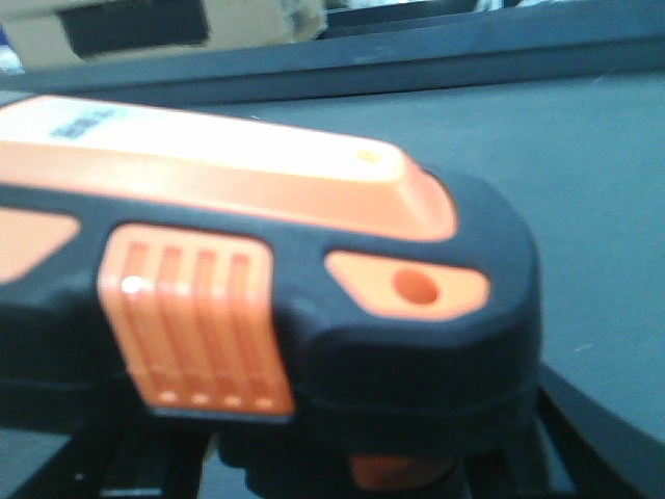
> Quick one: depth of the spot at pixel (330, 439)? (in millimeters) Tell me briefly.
The depth of the spot at pixel (330, 439) is 67 mm.
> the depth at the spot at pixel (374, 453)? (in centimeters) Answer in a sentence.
The spot at pixel (374, 453) is at a depth of 6.8 cm.
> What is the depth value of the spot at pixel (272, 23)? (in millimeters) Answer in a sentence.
The camera sees the spot at pixel (272, 23) at a depth of 760 mm.
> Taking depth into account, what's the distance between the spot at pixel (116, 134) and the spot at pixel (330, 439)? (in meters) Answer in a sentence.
The distance separating the spot at pixel (116, 134) and the spot at pixel (330, 439) is roughly 0.057 m.
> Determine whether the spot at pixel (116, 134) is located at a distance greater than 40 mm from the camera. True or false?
True.
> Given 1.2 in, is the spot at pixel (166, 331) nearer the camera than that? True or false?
False.
